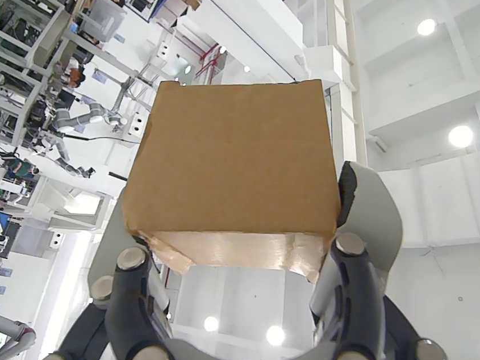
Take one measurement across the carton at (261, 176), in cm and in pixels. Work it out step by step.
Actual size ≈ 8.0 cm
Opposite edges: (132, 168), (337, 182)
Apparent size = √((337 - 132)² + (182 - 168)²) = 205 px
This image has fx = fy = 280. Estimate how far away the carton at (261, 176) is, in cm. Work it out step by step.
Depth = focal length · actual size / apparent size = 280 · 8.0 / 205 = 10.9 cm
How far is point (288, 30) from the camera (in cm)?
442.9
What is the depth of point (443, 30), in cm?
409.6
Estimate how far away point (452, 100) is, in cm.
375.1
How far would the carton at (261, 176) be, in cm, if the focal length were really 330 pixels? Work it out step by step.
Depth = focal length · actual size / apparent size = 330 · 8.0 / 205 = 12.9 cm
